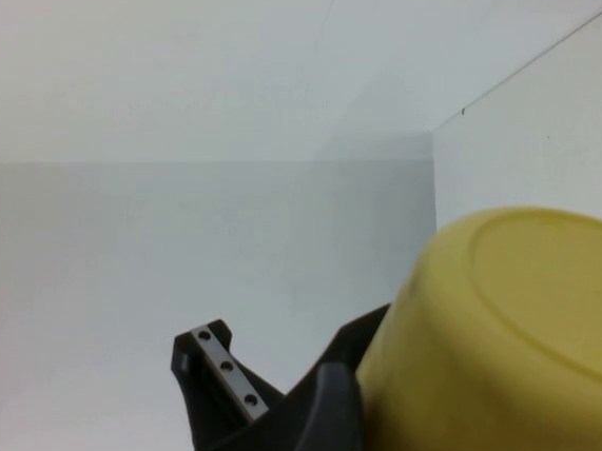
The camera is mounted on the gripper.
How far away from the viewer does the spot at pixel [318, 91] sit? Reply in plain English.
From the lens, the spot at pixel [318, 91] is about 746mm away.
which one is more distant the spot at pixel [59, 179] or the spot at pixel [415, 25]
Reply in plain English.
Out of the spot at pixel [59, 179] and the spot at pixel [415, 25], the one further from the camera is the spot at pixel [59, 179].
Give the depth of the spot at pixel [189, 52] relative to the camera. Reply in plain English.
The scene depth at the spot at pixel [189, 52] is 633mm.
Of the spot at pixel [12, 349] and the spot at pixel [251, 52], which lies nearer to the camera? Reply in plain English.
Between the spot at pixel [12, 349] and the spot at pixel [251, 52], the lens is nearest to the spot at pixel [251, 52].
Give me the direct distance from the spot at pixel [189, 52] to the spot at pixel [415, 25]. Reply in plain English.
As the crow flies, the spot at pixel [189, 52] to the spot at pixel [415, 25] is 221mm.
